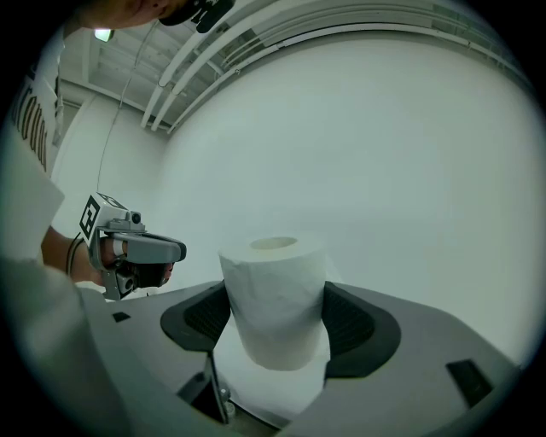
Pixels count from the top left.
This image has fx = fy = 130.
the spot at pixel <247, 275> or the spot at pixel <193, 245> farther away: spot at pixel <193, 245>
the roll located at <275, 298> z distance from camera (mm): 65
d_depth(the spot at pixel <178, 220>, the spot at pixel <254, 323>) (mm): 675
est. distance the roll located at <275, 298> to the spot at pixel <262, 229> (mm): 337
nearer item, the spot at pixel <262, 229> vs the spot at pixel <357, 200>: spot at pixel <357, 200>
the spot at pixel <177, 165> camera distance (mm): 964
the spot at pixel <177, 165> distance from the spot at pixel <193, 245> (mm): 861
